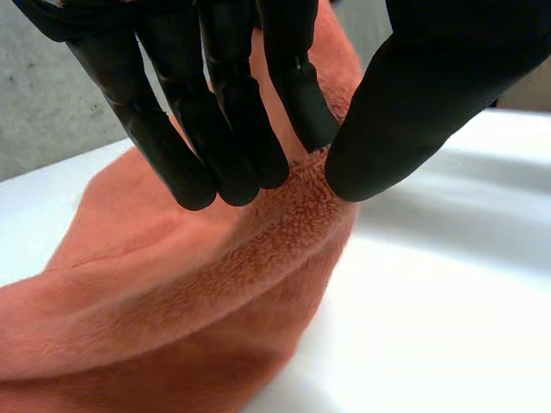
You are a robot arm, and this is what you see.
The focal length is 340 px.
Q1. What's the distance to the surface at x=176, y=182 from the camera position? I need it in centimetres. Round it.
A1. 12 cm

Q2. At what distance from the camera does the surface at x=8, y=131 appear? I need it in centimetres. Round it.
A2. 57 cm

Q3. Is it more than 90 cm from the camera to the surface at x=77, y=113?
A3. no

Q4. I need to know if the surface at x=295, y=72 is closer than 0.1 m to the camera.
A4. no

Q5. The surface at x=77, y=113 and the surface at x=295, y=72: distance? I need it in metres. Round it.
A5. 0.65 m

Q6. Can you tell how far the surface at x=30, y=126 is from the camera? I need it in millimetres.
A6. 594 mm

